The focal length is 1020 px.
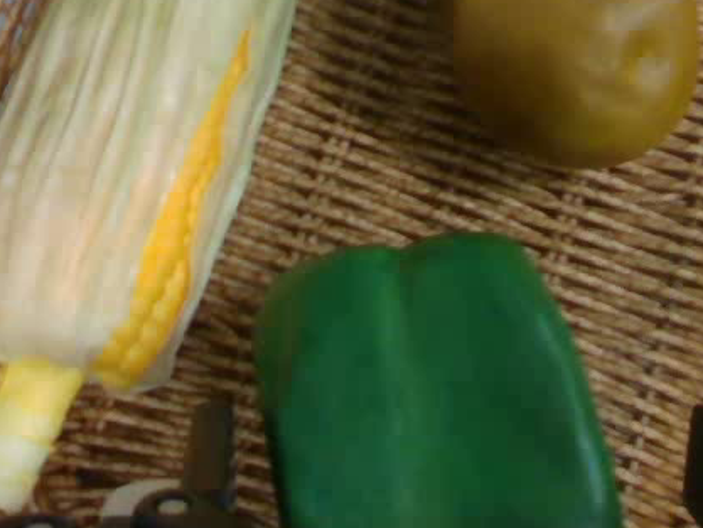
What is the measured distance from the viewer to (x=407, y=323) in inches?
7.51

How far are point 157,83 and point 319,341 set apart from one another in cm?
6.5

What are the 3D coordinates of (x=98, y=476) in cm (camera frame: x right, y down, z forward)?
(-5.9, 5.0, 23.8)

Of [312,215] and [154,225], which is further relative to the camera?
[312,215]

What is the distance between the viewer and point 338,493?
184 millimetres

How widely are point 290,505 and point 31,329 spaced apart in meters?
0.064

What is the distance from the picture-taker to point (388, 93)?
0.842 feet

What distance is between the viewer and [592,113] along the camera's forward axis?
0.721 ft

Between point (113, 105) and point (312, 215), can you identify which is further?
point (312, 215)

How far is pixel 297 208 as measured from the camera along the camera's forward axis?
25.1 centimetres

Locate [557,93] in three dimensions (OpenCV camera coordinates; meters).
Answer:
(0.043, -0.036, 0.219)

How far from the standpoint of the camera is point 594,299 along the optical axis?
0.819 feet

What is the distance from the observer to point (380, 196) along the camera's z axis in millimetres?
252

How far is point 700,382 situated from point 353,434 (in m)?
0.101

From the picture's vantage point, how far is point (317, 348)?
7.52 inches

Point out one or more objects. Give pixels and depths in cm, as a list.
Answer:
- green pepper (444, 417): 18.6 cm
- corn (125, 164): 20.7 cm

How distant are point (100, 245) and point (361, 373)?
6.0 cm

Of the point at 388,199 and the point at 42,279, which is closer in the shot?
the point at 42,279
